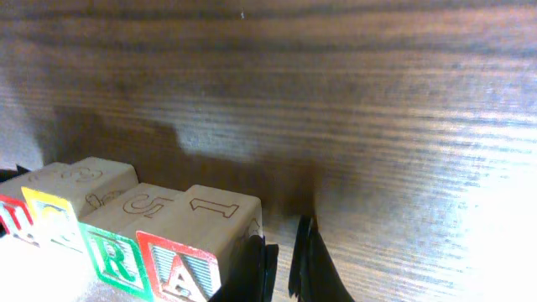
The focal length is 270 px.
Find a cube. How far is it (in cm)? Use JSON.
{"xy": [64, 197], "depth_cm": 9.8}
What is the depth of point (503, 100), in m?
0.06
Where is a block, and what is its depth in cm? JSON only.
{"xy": [190, 243], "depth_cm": 8.1}
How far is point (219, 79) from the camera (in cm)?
8.7
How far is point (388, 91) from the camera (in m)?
0.07
